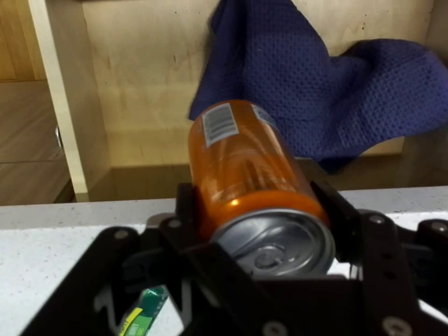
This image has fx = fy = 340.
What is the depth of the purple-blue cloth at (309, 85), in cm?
31.1
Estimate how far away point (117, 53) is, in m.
0.362
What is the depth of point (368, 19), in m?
0.339
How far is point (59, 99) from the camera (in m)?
0.296
